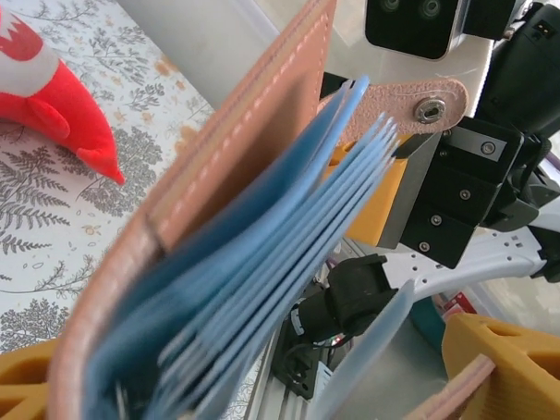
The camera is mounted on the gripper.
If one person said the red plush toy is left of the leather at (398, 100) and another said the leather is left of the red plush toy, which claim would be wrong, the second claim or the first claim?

The second claim.

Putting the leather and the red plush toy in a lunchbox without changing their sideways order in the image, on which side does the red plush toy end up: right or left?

Left.

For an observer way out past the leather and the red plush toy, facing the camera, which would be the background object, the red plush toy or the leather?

The leather.

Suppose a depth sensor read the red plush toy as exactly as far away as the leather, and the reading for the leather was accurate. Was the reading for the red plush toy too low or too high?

Too low.

